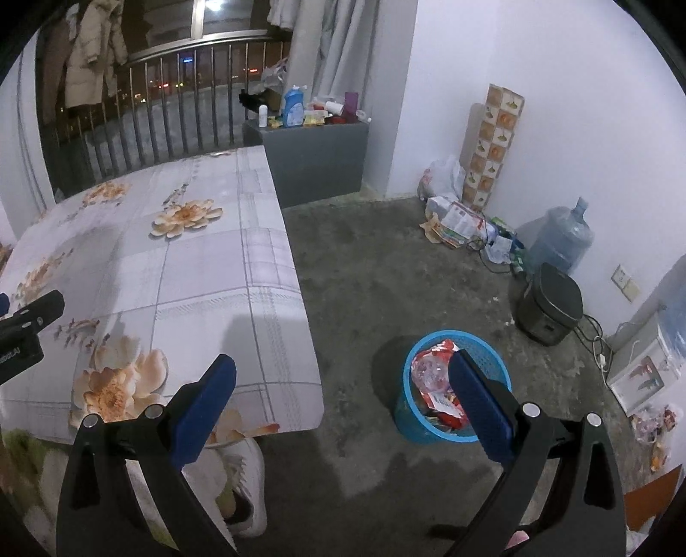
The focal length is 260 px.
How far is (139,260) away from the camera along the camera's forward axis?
10.08 inches

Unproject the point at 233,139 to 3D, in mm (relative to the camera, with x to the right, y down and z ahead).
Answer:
(-987, -1325, 2030)

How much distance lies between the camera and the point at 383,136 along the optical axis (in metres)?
1.221

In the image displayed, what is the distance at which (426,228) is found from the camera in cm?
118.6

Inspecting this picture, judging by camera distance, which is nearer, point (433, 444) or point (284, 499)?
point (284, 499)

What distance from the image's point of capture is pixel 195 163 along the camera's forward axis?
45.1 cm

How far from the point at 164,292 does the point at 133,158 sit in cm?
250.8

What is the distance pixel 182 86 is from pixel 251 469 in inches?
102.27

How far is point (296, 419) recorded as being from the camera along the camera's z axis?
0.172 metres

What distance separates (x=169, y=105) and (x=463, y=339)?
261.7 cm

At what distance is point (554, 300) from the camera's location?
26.56 inches

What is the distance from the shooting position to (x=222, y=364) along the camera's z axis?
9.5 centimetres

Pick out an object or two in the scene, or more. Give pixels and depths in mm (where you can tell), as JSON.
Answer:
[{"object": "trash", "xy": [433, 386], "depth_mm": 460}, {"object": "bare concrete floor", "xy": [386, 266], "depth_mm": 1000}, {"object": "water jug", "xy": [562, 240]}, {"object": "dark pot", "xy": [549, 304], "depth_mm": 671}, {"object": "blue basket", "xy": [412, 429]}]

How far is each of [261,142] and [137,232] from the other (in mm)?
834

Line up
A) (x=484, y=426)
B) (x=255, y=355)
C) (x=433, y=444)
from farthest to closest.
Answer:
1. (x=433, y=444)
2. (x=255, y=355)
3. (x=484, y=426)

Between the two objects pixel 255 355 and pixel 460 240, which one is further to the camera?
pixel 460 240

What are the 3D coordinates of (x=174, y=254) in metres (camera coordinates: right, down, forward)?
(-0.197, -0.034, 0.268)

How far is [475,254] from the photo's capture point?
3.662ft
